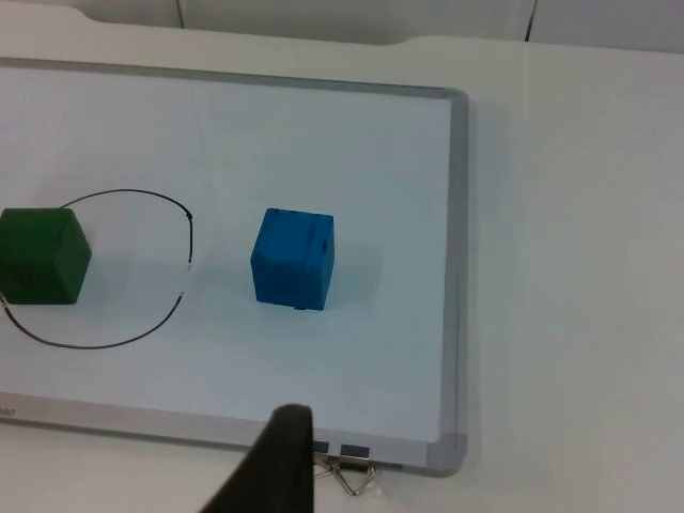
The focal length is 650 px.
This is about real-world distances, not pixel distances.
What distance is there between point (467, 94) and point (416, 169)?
132mm

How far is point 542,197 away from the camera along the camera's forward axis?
1.801ft

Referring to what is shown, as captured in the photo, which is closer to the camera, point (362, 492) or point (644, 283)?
point (362, 492)

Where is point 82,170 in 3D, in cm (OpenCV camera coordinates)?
(-22.2, -9.0, 56.6)

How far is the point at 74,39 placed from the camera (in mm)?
713

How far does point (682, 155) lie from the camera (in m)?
0.581

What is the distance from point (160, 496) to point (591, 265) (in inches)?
13.62

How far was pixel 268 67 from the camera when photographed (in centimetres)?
67.5

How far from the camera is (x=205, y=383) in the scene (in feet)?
1.407

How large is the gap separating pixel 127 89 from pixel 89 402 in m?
0.347

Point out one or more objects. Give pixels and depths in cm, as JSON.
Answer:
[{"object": "binder clip", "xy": [353, 470], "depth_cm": 39.5}, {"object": "table", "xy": [577, 267], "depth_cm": 49.8}]

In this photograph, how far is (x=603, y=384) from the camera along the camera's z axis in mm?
433

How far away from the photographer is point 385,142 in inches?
23.10

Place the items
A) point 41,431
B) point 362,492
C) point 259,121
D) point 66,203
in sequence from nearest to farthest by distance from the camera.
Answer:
point 362,492 < point 41,431 < point 66,203 < point 259,121

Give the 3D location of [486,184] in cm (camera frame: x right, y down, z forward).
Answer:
(12.5, -7.8, 55.9)

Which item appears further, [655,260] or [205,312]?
[655,260]

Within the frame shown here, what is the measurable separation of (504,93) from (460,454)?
38.9cm

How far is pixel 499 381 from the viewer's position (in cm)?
43.5
